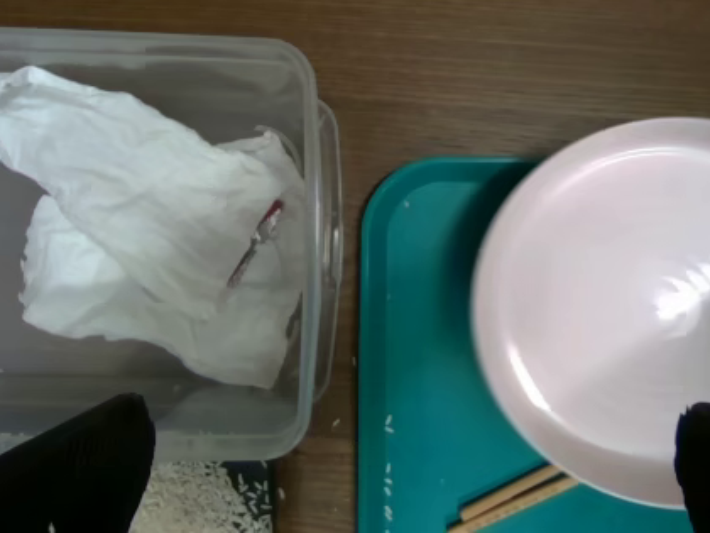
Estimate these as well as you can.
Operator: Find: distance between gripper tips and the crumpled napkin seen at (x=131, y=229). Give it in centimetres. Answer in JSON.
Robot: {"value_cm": 24.9}
